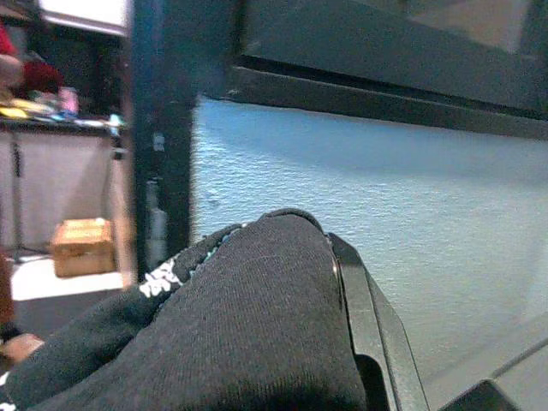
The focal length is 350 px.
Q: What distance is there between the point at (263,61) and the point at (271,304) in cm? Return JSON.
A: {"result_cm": 23.8}
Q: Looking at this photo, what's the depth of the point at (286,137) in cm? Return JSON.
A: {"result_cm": 29.7}
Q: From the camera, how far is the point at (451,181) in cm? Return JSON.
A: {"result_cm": 43.4}
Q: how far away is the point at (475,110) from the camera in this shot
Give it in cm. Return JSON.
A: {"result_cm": 41.1}
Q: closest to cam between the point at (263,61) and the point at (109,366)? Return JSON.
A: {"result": "point at (109,366)"}
